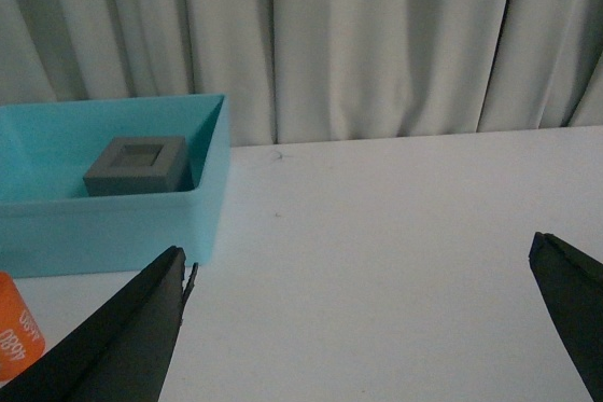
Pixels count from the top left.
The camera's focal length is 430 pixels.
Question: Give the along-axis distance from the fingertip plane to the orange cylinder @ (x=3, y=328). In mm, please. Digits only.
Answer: 142

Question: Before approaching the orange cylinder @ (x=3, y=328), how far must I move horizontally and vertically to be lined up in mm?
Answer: left by 245, down by 214

